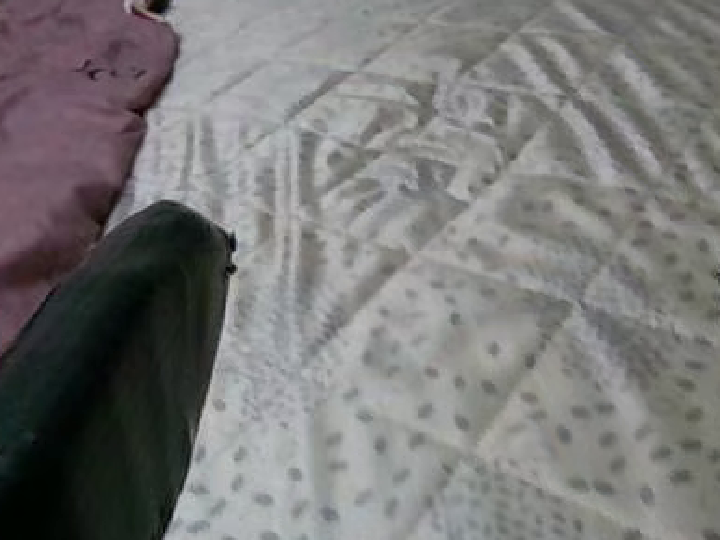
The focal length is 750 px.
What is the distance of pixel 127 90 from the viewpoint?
0.653 metres

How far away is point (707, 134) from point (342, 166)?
23.6cm

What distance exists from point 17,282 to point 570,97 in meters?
0.370

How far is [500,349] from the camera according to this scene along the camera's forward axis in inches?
13.93

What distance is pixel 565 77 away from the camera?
543 millimetres

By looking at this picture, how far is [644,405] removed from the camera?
31.2 centimetres

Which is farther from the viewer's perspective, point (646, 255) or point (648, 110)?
point (648, 110)

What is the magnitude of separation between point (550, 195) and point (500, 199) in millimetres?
29

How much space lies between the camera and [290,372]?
0.375 metres

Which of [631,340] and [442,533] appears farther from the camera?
[631,340]

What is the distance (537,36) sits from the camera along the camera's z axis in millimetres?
607

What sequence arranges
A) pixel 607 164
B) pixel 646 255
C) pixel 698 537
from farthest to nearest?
pixel 607 164 → pixel 646 255 → pixel 698 537

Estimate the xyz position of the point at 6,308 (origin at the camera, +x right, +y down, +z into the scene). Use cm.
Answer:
(-18.3, 1.9, 41.2)

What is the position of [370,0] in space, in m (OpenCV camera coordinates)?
(0.010, -0.272, 0.749)

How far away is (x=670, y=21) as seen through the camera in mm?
579

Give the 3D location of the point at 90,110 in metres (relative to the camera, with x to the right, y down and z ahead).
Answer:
(-0.218, -0.130, 0.624)

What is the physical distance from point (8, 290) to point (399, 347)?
0.712 feet

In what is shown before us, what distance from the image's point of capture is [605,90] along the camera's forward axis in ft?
1.694

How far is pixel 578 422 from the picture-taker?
313 millimetres

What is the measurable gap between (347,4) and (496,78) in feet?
0.836

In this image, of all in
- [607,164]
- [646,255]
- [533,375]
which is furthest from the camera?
[607,164]

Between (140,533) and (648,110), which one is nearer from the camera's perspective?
(140,533)

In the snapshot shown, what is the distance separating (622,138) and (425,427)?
0.805 ft
